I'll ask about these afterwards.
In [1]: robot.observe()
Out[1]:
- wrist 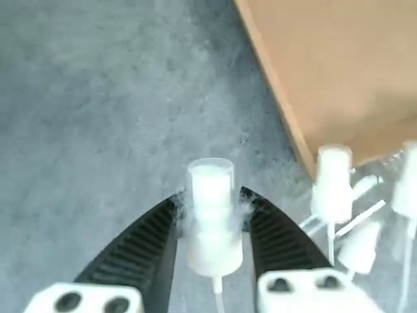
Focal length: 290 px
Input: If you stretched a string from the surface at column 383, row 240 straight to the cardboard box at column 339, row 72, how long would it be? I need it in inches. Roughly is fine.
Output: 5 inches.
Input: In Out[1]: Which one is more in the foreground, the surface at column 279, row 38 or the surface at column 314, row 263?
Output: The surface at column 314, row 263.
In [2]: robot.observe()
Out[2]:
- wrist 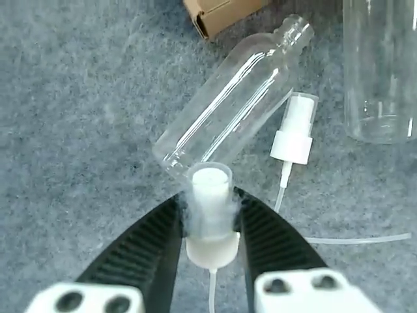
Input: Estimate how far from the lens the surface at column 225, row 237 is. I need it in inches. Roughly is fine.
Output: 5 inches.
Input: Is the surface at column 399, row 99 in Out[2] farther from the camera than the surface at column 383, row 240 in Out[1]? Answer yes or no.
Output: No.
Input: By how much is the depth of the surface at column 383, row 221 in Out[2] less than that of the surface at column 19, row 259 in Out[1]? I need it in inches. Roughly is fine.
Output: 3 inches.
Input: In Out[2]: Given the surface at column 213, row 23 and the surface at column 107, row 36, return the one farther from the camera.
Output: The surface at column 107, row 36.
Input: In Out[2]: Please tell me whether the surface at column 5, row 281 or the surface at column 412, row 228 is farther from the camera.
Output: The surface at column 5, row 281.
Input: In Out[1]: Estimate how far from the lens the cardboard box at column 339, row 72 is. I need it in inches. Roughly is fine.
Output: 8 inches.
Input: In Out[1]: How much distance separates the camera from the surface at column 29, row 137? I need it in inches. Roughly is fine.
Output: 9 inches.
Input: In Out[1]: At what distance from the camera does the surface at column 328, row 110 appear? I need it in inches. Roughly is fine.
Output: 8 inches.
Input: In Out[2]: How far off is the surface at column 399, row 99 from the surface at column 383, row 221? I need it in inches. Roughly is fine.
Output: 3 inches.
